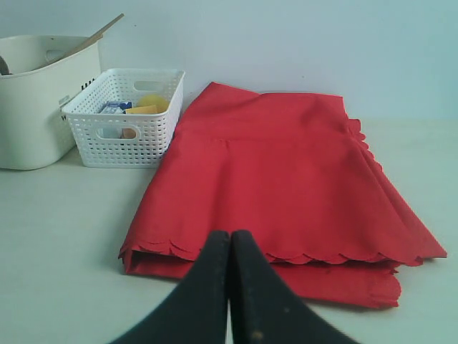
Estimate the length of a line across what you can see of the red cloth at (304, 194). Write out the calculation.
Real size ≈ 30.6 cm
Endpoints: (156, 174), (411, 209)
Size in the image = √((411 - 156)² + (209 - 174)²) = 257 px
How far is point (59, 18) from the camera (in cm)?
62.6
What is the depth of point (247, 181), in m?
0.467
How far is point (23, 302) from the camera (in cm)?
32.1
